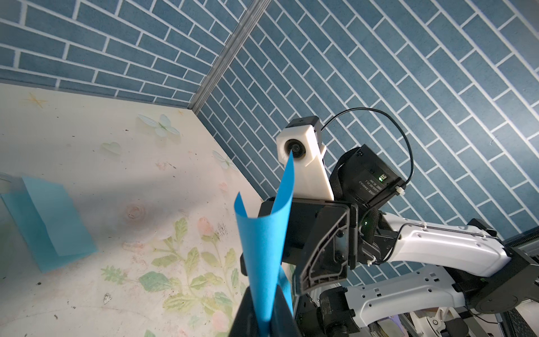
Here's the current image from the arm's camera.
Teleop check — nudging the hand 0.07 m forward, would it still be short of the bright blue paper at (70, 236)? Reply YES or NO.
YES
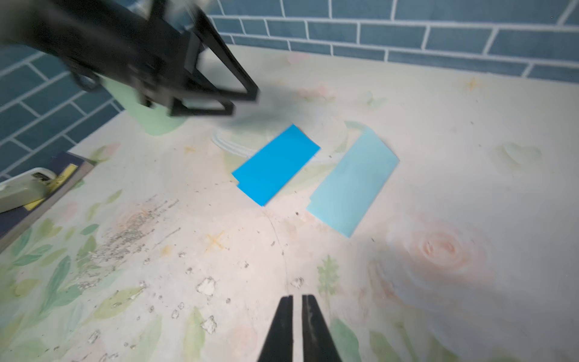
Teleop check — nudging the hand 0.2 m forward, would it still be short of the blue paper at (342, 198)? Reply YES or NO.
NO
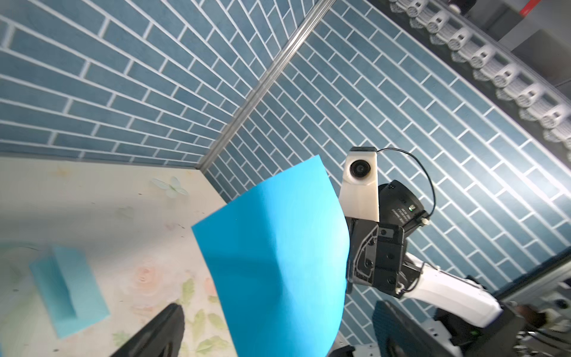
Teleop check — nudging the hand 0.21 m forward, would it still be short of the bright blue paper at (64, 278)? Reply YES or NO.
NO
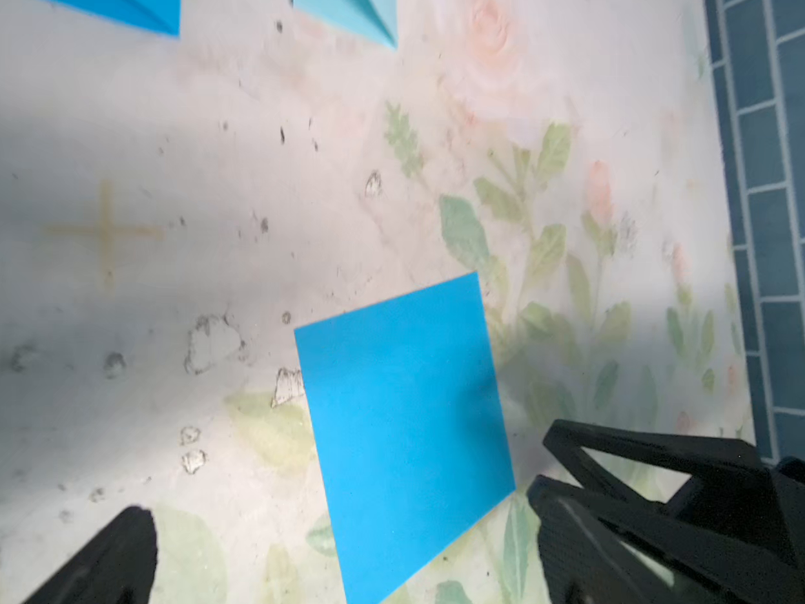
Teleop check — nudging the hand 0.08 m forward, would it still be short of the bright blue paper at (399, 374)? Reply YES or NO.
YES
